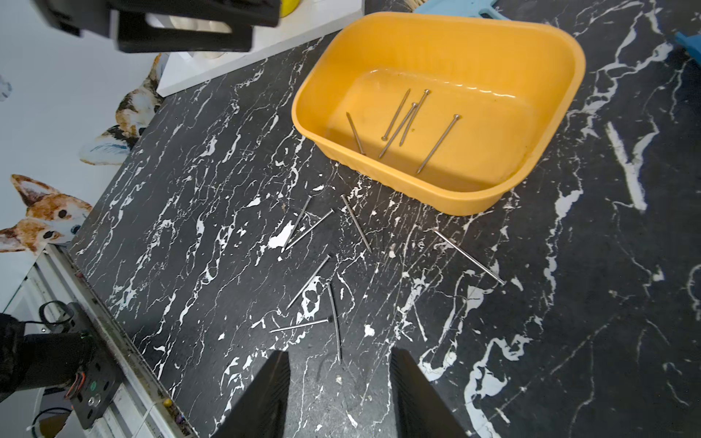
| the shallow round-cornered storage box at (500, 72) forward distance from tips along the gripper's axis | 222 mm |
| TCP line-up move for the shallow round-cornered storage box | 160 mm to the right; 103 mm up |
